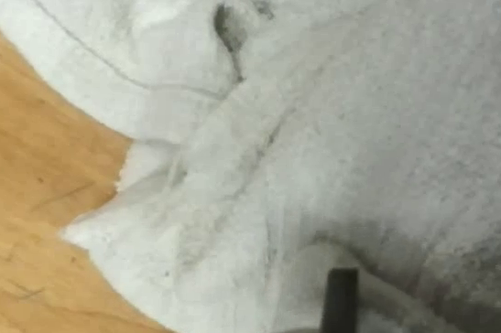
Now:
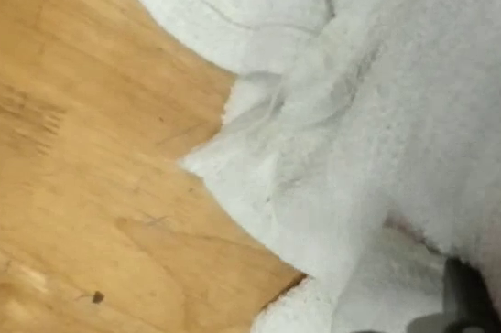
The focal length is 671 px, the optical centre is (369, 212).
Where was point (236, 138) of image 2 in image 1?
[131, 209]
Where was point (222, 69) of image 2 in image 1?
[114, 131]
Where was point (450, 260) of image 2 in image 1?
moved
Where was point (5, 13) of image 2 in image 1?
out of view
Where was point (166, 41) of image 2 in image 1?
[48, 93]
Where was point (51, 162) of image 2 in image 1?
out of view
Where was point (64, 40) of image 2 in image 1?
out of view
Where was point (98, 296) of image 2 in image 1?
out of view
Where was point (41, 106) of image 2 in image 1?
out of view
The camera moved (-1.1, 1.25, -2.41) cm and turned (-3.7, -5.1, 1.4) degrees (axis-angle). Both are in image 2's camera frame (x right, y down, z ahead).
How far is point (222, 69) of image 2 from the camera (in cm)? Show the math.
Same point in image 1: (114, 131)
Lens distortion: small
Corrected for the turn = (114, 131) rotated by (3.7, 5.1, -1.4) degrees = (176, 95)
Parallax in x = 176 - 222 = -46 px
Pixels from centre = 176 - 369 = -193 px
Depth = (focal length · move right - pixels from centre · move ahead) / parallax = (671 · (-1.1) - (-193) · (-2.41)) / (-46) = (-738.1 - 465.13) / (-46) = -1203.23 / (-46) = 26.2 cm
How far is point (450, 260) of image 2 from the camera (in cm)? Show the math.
Same point in image 1: it moved, so can't triangulate
Depth by eye ≈ 16.6 cm
